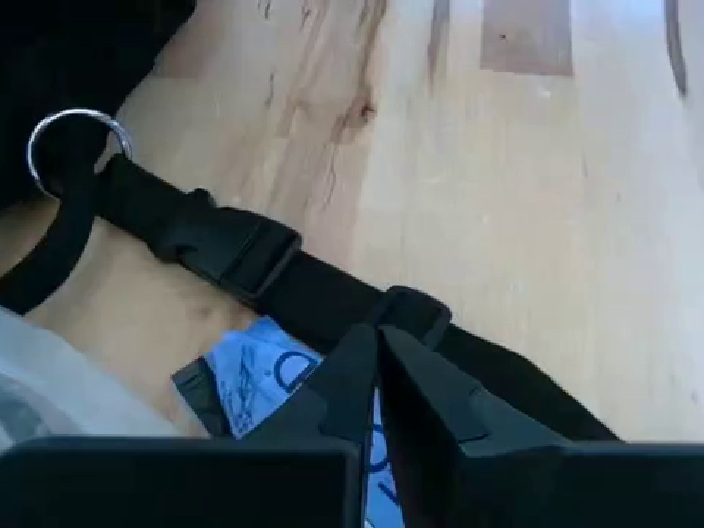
**Question:** What's the camera's distance to the surface at (659, 91)? No need to be exact.
**Answer:** 9 in

**Question:** What depth would a depth sensor at the camera report for the surface at (179, 258)? No need to be exact.
**Answer:** 7 in

**Question:** closest to cam between the surface at (156, 44) and the surface at (587, 355)?
**Answer:** The surface at (587, 355)

**Question:** depth check: the surface at (398, 446) beyond the surface at (74, 188)?
**Answer:** Nope

**Question:** What distance is the surface at (509, 307) from the camera at? No need to be exact.
**Answer:** 7 in

**Question:** What's the length of the vector from the surface at (156, 44) to the surface at (587, 355)? No need to be exact.
**Answer:** 9 in

